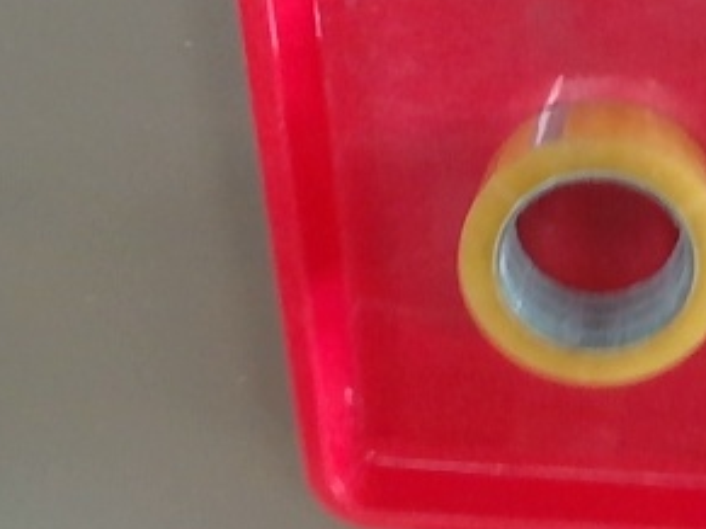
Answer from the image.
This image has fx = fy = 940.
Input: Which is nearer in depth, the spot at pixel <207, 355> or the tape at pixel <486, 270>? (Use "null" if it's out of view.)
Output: tape at pixel <486, 270>
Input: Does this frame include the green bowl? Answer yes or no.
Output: No
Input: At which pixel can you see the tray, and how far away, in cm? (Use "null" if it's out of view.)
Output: <433, 3>, 39 centimeters
